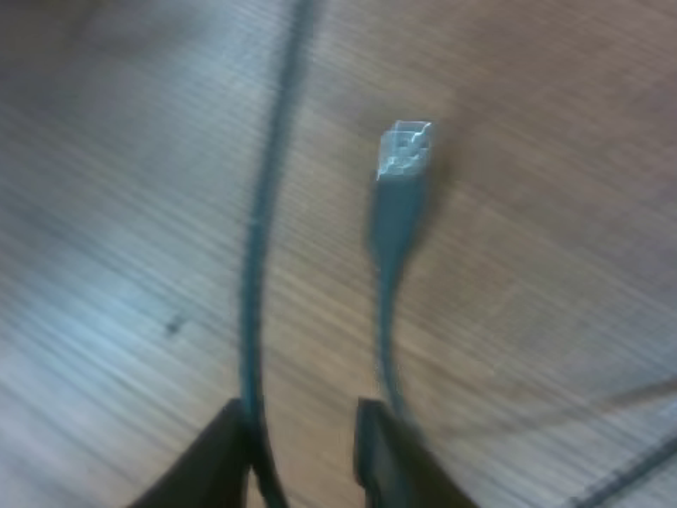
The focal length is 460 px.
<question>What's farther from the viewpoint: the spot at pixel x=628, y=356 or the spot at pixel x=0, y=261? Tell me briefly.</question>
<answer>That's the spot at pixel x=0, y=261.</answer>
<question>What's the camera depth reading for the spot at pixel x=14, y=83, in cm? Roughly is fine. Tell me briefly.</question>
<answer>Approximately 16 centimetres.</answer>
<question>What's the length of the vector from the spot at pixel x=440, y=360 to the spot at pixel x=0, y=261, in cm? Roughly is fine. Tell me briefly.</question>
<answer>About 17 centimetres apart.</answer>
<question>Compute the depth of the spot at pixel x=3, y=50 in camera coordinates. I need it in cm. Roughly is fine. Tell me briefly.</question>
<answer>Maybe 16 centimetres.</answer>
<question>What distance separates the spot at pixel x=628, y=356 from the spot at pixel x=306, y=58, in cm? Roughly is fine. Tell me briefly.</question>
<answer>Roughly 13 centimetres in a straight line.</answer>
